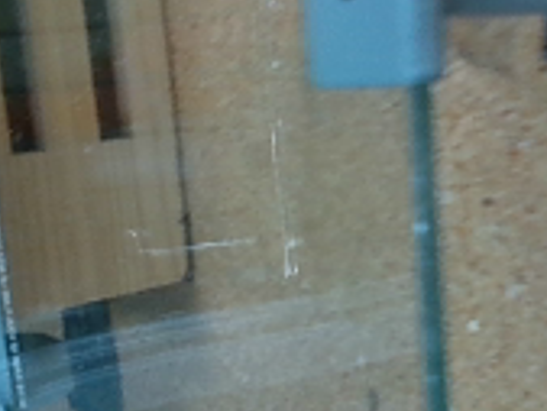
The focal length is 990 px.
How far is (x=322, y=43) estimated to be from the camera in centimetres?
12.3

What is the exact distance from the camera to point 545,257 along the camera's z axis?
181mm

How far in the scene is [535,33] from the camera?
173 mm

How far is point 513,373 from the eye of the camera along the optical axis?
19.3 cm

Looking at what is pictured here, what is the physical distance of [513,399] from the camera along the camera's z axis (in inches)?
7.64

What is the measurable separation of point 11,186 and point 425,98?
14.8 centimetres

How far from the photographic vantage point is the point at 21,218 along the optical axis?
240 mm

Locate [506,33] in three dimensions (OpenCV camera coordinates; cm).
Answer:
(4.2, -3.1, 17.9)

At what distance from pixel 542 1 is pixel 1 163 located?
0.494 ft

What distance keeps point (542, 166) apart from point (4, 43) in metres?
0.13

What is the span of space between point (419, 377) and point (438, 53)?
40 mm

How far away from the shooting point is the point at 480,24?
18.4 cm

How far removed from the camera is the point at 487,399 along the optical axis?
0.658ft

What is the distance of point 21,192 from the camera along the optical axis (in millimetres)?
239

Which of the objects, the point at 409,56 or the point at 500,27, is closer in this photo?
the point at 409,56

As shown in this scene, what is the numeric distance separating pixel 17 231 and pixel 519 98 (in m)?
0.12

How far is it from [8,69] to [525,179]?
123 mm

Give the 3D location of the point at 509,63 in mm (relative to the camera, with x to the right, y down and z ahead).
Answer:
(43, -26, 180)

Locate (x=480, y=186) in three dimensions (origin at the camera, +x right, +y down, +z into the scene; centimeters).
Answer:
(4.0, -0.4, 19.1)

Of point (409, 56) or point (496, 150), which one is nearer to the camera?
point (409, 56)
